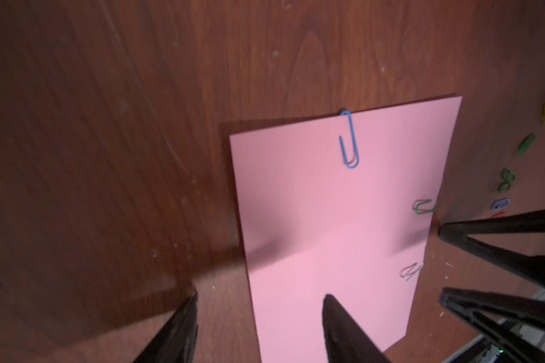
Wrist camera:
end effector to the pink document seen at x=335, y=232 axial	4 cm
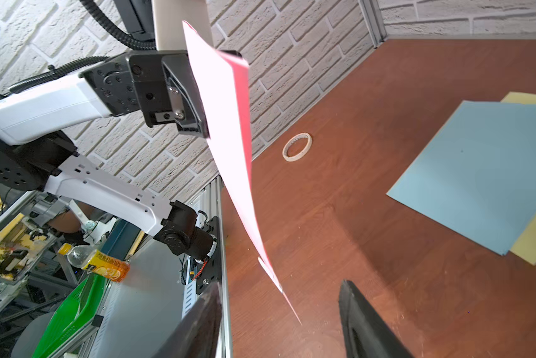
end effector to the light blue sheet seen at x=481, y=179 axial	19 cm
